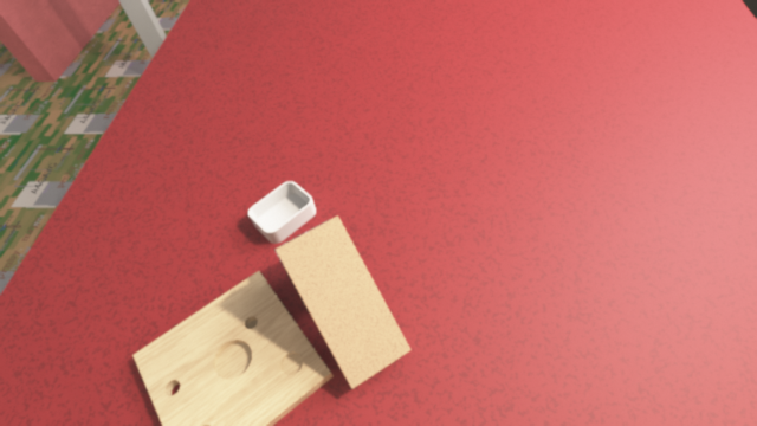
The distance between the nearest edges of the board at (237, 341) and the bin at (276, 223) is 1.8 in.
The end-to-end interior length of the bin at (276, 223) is 2.6 in.
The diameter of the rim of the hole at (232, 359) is 1.6 in.
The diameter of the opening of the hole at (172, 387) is 0.6 in.
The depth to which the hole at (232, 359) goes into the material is 0.3 in.
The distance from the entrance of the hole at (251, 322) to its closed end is 0.4 in.
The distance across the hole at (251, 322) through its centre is 0.6 in.
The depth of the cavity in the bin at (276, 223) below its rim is 0.9 in.
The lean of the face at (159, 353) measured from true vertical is 90°.
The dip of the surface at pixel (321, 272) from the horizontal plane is 35°.
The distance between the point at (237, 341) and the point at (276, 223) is 6.1 in.
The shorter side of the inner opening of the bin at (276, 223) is 1.9 in.
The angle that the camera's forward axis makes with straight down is 36°.
